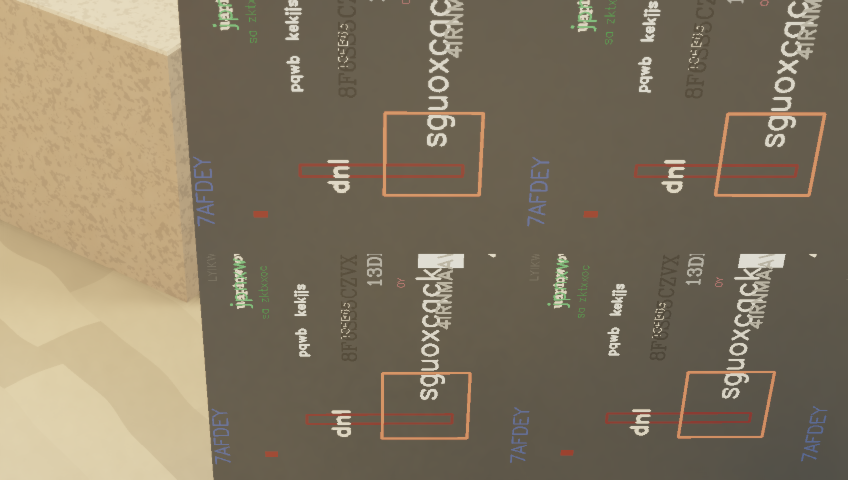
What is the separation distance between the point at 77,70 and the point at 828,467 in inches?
9.54

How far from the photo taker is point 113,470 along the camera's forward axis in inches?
17.78

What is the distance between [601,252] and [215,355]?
80 mm

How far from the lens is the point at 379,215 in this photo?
1.040 ft

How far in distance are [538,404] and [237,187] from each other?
3.19 inches

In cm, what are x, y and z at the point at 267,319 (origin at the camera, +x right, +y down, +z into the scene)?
(-3.1, 1.6, 33.1)

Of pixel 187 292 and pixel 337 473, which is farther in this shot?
pixel 187 292

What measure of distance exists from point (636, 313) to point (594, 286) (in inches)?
0.44

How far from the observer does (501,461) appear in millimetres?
357

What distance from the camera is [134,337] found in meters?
0.50

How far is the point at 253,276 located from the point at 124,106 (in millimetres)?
167

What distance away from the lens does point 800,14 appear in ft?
0.96

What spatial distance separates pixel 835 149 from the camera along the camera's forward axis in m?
0.31

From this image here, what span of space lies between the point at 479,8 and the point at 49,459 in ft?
0.73

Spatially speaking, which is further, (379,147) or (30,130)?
(30,130)

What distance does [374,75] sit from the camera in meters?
0.30

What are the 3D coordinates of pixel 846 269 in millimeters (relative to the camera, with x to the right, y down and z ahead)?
(83, 6, 328)

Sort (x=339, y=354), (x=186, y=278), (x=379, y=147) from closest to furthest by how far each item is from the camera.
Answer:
(x=379, y=147) < (x=339, y=354) < (x=186, y=278)

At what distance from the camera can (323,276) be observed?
325mm

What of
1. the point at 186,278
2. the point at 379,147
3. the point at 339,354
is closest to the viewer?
the point at 379,147

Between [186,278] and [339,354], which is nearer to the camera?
[339,354]

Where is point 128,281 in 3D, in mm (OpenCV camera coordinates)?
(-91, 13, 517)

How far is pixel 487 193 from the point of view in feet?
1.03
